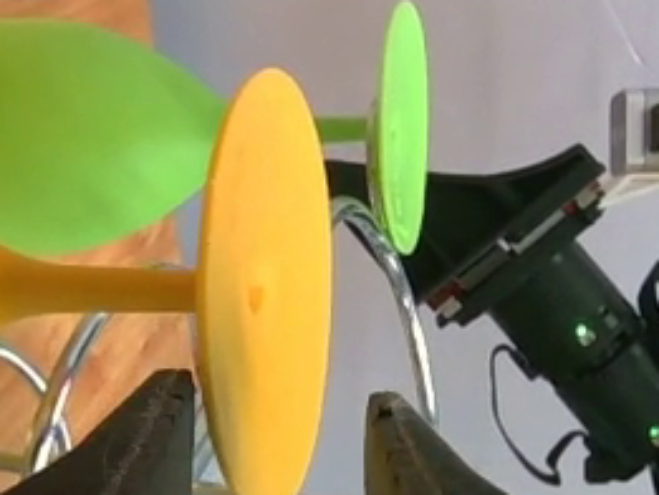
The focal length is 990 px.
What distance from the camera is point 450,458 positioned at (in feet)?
0.36

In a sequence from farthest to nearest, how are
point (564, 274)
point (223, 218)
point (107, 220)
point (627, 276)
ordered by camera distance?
1. point (627, 276)
2. point (564, 274)
3. point (107, 220)
4. point (223, 218)

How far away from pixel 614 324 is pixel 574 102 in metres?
0.27

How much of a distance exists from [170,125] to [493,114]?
0.45m

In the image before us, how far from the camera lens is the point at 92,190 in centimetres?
30.4

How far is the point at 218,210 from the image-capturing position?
5.45 inches

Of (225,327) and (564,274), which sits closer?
(225,327)

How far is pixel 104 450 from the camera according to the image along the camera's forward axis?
108mm

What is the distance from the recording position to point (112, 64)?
0.31 m

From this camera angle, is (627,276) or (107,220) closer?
(107,220)

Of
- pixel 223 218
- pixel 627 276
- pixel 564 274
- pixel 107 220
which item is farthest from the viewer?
pixel 627 276

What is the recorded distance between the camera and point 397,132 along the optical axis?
30.9 centimetres

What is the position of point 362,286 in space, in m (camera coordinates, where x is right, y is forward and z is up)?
(0.025, 0.803, -0.032)

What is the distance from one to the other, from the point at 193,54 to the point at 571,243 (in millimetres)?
392

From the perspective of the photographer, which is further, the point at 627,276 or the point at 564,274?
the point at 627,276

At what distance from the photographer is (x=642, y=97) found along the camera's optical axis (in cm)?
48.6

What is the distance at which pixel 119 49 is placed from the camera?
12.44 inches

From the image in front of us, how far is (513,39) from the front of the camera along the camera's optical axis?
27.35 inches

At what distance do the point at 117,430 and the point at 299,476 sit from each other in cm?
6.6

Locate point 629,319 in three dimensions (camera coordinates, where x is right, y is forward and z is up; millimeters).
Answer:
(141, 471, -34)

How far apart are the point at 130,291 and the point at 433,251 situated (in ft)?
0.95

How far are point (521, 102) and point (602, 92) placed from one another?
55 mm

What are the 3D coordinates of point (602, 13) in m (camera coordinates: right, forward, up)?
(0.182, 0.675, 0.156)
